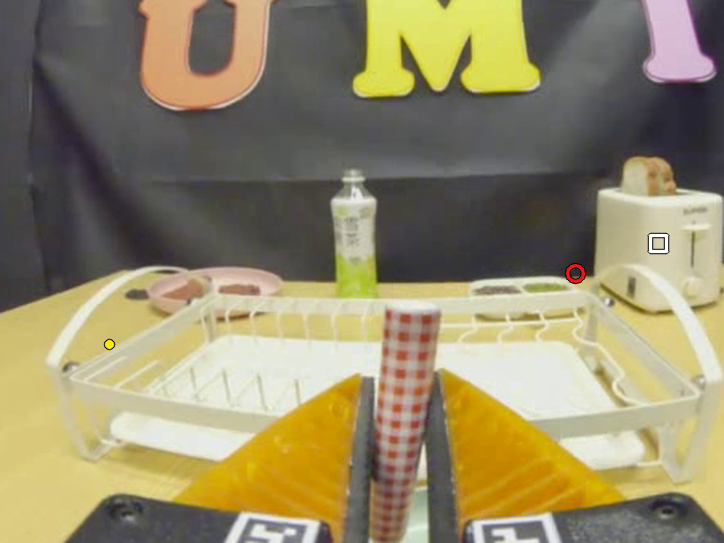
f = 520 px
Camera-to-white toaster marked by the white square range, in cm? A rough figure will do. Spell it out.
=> Fifty-seven centimetres.
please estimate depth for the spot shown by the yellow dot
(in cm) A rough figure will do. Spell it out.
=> Fifty-seven centimetres.
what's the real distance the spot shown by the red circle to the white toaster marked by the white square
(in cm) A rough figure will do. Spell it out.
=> Thirty-seven centimetres.
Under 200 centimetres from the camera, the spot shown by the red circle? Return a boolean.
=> True
